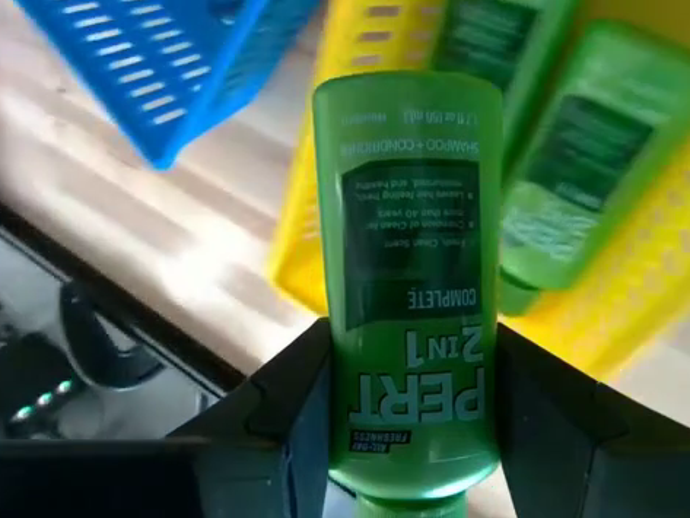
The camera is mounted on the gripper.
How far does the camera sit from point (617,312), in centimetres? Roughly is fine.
The camera is 13 cm from point (617,312).
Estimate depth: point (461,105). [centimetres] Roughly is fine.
Roughly 8 cm from the viewpoint.
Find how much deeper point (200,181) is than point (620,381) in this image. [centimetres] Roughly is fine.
by 9 cm
